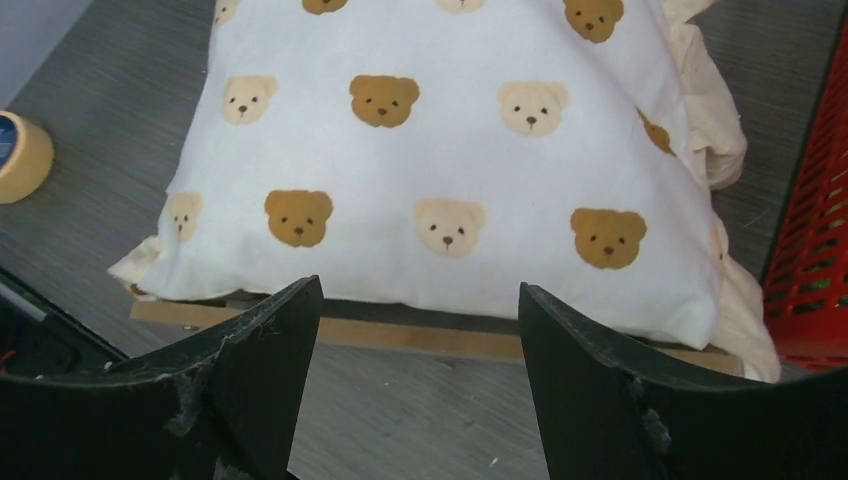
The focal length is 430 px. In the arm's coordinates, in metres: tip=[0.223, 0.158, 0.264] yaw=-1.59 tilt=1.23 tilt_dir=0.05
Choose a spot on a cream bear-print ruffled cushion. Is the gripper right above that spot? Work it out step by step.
Cream bear-print ruffled cushion: at (437, 157)
Spot straight below the gripper: (455, 331)
Error right in the picture: about -0.004 m
Error up in the picture: about 0.090 m
Picture right, in the arm's axes = (cos(yaw), sin(yaw)) = (cos(-1.59), sin(-1.59)) = (-0.019, -1.000)
Picture up, in the arm's axes = (-sin(yaw), cos(yaw)) = (1.000, -0.019)
Move = error right * picture right + error up * picture up = -0.004 * (-0.019, -1.000) + 0.090 * (1.000, -0.019) = (0.090, 0.002) m
Goal = tip + move = (0.223, 0.158) + (0.090, 0.002) = (0.313, 0.160) m
Length of the move = sqrt(0.090^2 + 0.002^2) = 0.090 m
Lined up (within 0.02 m)? 0.090 >= 0.02, so no
